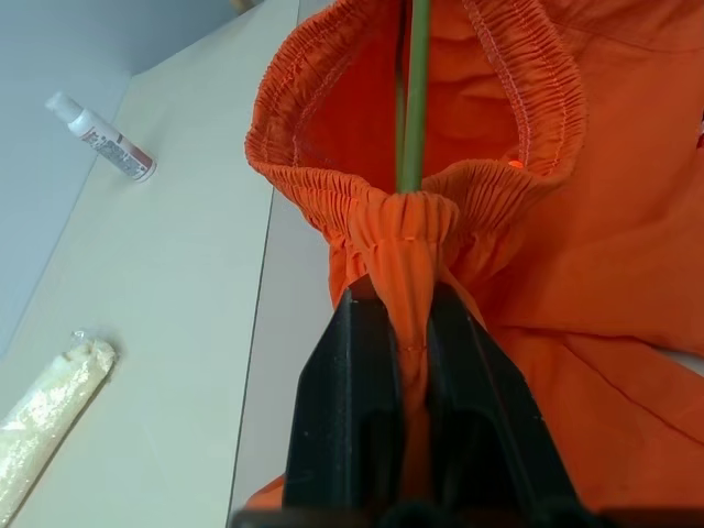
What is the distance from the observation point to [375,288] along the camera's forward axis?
75mm

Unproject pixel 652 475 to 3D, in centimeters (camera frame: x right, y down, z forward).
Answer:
(12.7, 8.9, 17.9)

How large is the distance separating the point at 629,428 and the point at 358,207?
0.182 meters

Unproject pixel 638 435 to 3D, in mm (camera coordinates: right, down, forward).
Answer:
(126, 75, 187)

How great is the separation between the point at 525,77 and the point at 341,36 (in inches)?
2.33

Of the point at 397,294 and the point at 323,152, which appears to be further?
the point at 323,152

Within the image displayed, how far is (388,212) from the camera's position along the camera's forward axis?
0.077 metres

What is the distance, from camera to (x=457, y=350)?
0.065m

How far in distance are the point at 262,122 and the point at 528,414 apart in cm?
11.7

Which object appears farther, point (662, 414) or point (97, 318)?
point (97, 318)

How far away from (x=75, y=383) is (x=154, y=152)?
346 millimetres

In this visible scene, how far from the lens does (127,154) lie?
55.0 centimetres

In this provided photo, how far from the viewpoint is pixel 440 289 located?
3.03 inches

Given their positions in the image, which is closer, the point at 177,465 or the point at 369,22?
the point at 369,22

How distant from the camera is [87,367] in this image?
390 mm

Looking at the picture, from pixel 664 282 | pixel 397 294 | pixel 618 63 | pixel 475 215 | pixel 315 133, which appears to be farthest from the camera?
pixel 618 63

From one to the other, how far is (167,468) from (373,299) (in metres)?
0.315

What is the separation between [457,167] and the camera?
0.332ft

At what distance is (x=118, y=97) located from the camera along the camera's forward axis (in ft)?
2.516

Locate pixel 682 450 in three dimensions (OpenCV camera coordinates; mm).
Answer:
(138, 78, 177)

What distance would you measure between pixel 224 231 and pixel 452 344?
1.285 ft

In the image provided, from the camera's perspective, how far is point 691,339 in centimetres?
19.4

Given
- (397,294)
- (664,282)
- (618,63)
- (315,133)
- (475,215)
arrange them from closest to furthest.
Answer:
(397,294) < (475,215) < (315,133) < (664,282) < (618,63)
